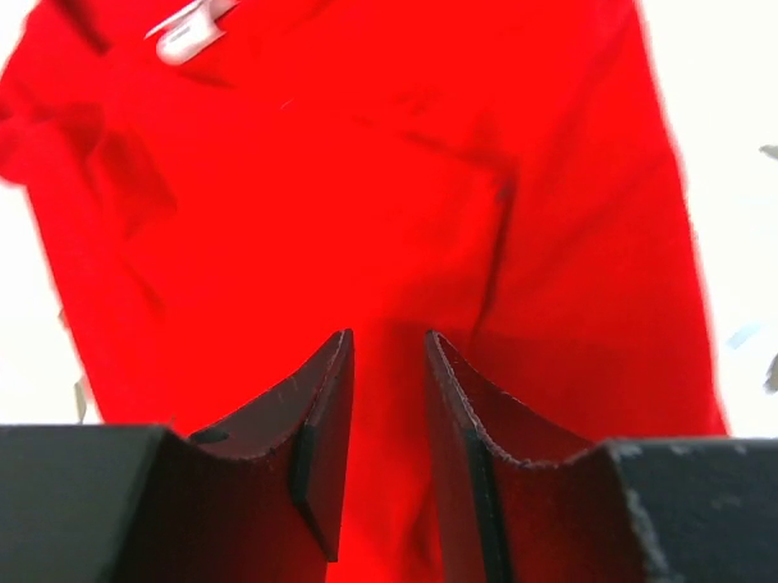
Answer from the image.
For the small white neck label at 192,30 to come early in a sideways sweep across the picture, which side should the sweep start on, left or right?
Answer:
left
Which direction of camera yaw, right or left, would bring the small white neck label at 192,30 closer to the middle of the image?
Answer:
left
